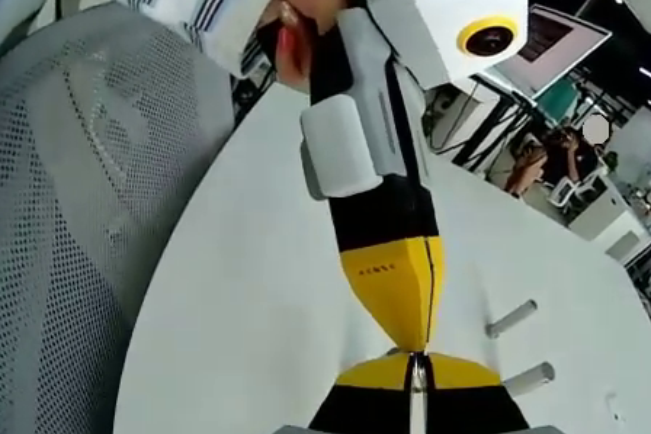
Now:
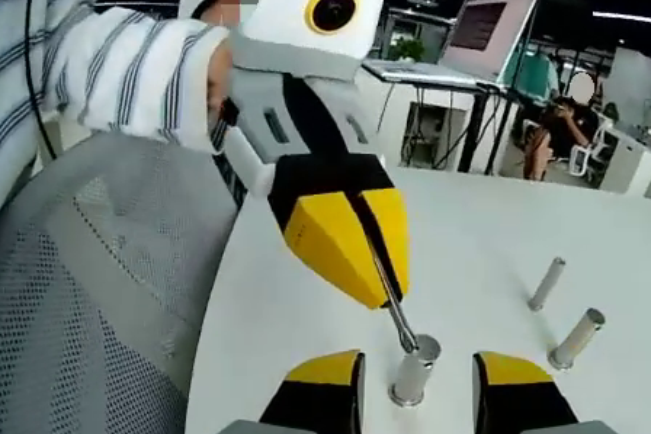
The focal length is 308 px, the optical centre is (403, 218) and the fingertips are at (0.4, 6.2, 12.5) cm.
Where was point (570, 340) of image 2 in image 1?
[517, 380]
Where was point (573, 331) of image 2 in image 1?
[522, 374]
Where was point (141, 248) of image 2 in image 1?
[117, 125]
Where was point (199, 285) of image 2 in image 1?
[171, 197]
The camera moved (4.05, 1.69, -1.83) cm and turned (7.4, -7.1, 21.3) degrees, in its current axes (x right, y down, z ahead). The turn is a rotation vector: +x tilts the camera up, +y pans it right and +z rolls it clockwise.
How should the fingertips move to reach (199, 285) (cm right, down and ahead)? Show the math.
In image 1: (171, 197)
Lens distortion: significant, but it mostly cancels in the depth
Without the rotation = (171, 197) rotated by (-7.4, 7.1, -21.3) degrees = (237, 310)
Disparity in x = 237 - 199 = 38 px
Pixels from centre = 237 - 403 = -166 px
Depth = (focal length · move right - pixels from centre · move ahead) / disparity = (308 · 4.05 - (-166) · (-1.83)) / 38 = (1247.4 - 303.78) / 38 = 943.62 / 38 = 24.8 cm
Right of the camera ≈ -19.8 cm
Down from the camera ≈ 6.5 cm
From the fingertips = (right, down, depth) - fingertips = (-19.8, 6.5, 24.8) - (0.4, 6.2, 12.5) = (-20.2, 0.3, 12.3) cm
Between the fingers? no
